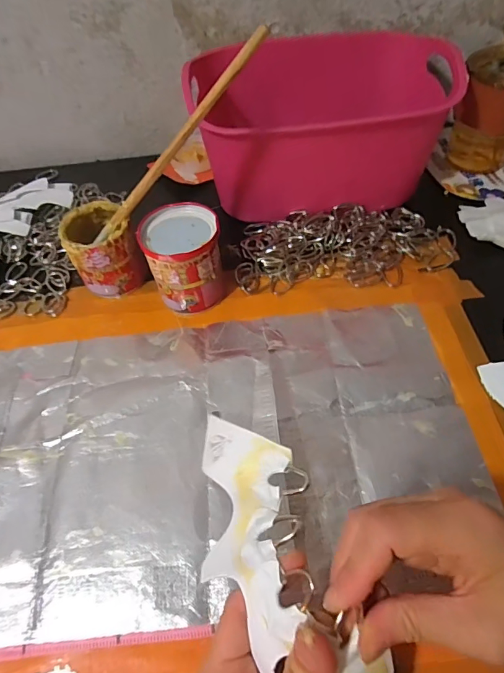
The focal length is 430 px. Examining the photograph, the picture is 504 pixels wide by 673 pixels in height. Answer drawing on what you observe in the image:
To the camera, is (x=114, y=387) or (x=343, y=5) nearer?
(x=114, y=387)

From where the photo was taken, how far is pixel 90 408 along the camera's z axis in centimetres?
35.4

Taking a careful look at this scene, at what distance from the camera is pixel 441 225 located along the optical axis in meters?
0.461

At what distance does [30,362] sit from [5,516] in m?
0.135

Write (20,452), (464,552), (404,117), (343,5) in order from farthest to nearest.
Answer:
1. (343,5)
2. (404,117)
3. (20,452)
4. (464,552)

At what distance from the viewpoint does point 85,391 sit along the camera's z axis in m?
0.363

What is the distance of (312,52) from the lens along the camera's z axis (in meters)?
0.492

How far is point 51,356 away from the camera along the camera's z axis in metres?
0.390

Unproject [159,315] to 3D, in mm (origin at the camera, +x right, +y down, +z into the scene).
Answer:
(-88, -20, 411)

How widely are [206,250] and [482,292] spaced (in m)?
0.264

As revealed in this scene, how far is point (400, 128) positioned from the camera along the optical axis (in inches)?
16.31

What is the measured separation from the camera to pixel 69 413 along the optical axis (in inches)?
13.91

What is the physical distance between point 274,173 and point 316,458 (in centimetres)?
27.9

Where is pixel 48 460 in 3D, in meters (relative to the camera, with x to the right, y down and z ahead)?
(-0.155, 0.094, 0.328)

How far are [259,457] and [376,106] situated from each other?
44.5 cm

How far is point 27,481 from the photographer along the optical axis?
1.052ft

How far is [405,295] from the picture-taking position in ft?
1.359

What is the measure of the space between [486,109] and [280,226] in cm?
24.5

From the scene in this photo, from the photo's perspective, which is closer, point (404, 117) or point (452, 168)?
point (404, 117)

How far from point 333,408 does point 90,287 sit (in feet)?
0.858

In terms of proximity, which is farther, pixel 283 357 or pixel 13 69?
pixel 13 69

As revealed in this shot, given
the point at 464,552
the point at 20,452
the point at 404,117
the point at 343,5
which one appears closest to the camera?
the point at 464,552

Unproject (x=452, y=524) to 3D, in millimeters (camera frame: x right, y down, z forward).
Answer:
(89, 84, 192)
